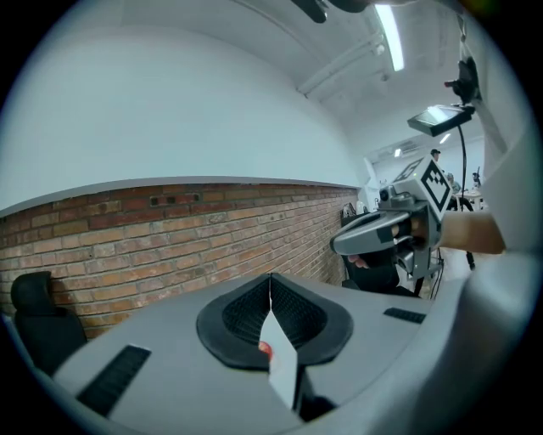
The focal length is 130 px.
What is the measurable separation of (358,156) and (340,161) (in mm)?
1450

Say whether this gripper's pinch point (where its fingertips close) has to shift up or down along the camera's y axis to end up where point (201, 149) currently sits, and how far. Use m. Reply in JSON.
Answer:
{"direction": "up", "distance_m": 0.329}

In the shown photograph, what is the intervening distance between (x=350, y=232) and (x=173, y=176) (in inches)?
21.23

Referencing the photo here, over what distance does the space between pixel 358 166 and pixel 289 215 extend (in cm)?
277.7

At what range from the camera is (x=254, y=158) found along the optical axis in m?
0.644

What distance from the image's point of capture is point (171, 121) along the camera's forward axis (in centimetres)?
38.6

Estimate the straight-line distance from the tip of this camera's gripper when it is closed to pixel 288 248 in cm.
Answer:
81.2

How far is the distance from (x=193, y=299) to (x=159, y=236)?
552mm

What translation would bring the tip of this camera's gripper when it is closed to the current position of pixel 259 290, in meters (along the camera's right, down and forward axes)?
(-0.016, 0.006, -0.019)

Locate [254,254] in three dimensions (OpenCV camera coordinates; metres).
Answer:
(-0.087, 0.228, 0.711)

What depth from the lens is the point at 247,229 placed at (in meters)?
0.711

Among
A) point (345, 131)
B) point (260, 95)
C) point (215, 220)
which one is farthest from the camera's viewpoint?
point (345, 131)

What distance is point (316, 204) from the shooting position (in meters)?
1.240

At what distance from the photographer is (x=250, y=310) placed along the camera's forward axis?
0.081m

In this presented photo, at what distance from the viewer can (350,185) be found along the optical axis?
1.853m

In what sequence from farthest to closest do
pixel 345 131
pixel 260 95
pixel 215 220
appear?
pixel 345 131 > pixel 260 95 > pixel 215 220

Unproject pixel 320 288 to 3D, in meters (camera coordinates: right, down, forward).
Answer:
(0.036, 0.052, 0.079)

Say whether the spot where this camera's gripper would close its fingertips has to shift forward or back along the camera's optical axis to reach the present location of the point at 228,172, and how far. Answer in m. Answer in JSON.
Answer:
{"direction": "forward", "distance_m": 0.429}

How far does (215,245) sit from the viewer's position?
1.927 feet

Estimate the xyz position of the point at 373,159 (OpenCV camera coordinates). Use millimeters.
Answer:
(3463, -1838, 3356)

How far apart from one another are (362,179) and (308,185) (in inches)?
90.35

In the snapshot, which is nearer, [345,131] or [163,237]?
[163,237]

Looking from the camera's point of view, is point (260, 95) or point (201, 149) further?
point (260, 95)

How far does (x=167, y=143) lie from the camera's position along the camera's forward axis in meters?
0.378

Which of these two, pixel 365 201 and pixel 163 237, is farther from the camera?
pixel 365 201

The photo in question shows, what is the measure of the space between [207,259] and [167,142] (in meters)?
0.531

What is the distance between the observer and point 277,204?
897 millimetres
